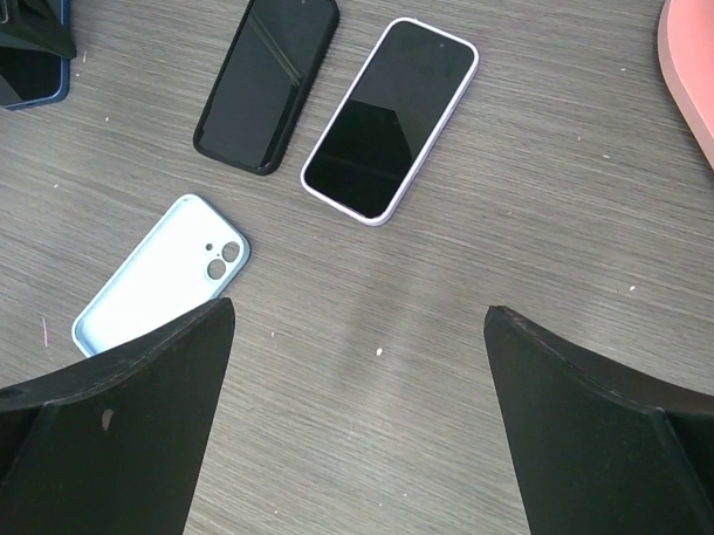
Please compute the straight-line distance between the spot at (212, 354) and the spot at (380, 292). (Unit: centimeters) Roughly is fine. 20 centimeters.
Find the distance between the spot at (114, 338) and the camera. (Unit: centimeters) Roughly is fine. 37 centimeters.
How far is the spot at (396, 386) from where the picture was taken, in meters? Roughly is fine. 0.32 meters.
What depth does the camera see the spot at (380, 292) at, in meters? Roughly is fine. 0.33 meters.
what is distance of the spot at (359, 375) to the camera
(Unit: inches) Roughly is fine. 13 inches.
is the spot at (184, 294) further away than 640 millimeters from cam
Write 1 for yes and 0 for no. 0
